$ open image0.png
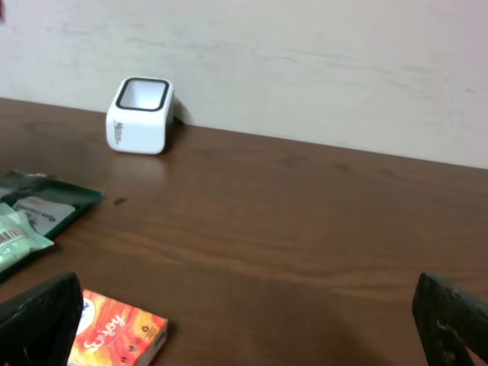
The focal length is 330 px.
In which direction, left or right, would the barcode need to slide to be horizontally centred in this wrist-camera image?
Right

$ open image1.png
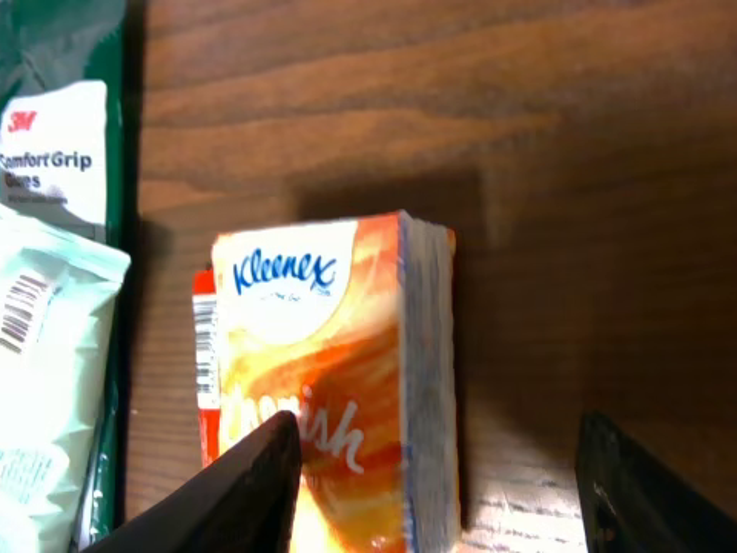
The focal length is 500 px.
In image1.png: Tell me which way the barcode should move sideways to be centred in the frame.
Right

